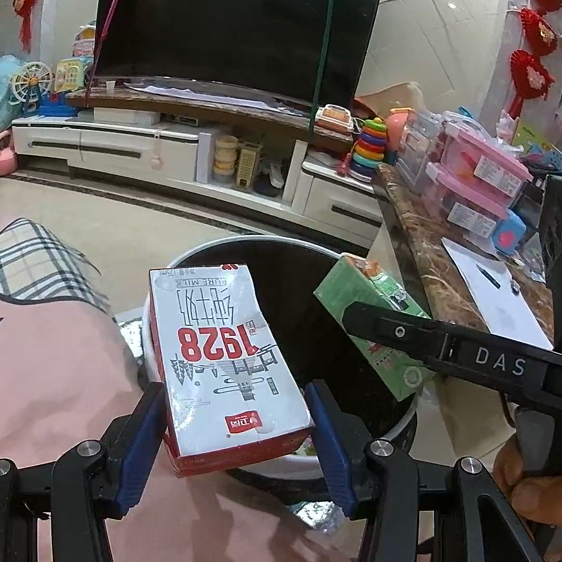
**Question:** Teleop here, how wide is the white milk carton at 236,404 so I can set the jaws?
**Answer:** 4.5 centimetres or so.

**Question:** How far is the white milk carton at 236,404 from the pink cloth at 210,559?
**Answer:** The distance is about 10.0 centimetres.

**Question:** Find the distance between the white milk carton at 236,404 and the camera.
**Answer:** 10.3 centimetres from the camera.

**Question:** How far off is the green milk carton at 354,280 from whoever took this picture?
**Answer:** That's 17.0 centimetres.

